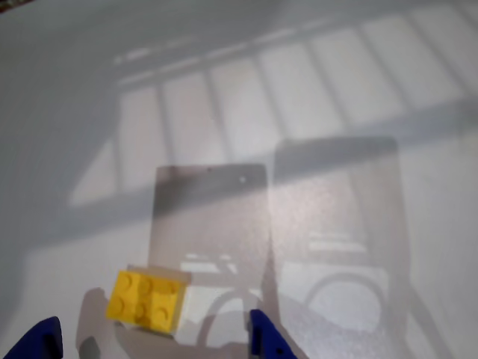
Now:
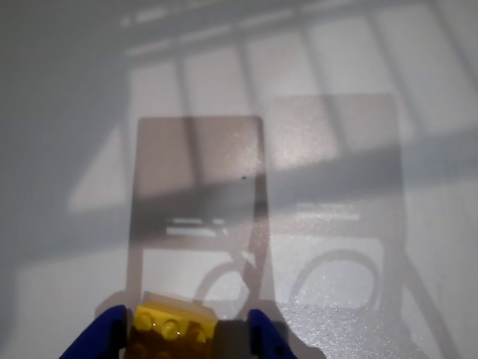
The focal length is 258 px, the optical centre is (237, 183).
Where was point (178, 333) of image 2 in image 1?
moved
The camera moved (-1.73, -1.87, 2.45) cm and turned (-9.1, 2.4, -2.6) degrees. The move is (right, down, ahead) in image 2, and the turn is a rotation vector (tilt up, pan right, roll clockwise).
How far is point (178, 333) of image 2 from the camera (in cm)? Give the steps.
Match in image 1: it moved, so can't triangulate
Depth by eye ≈ 9.5 cm
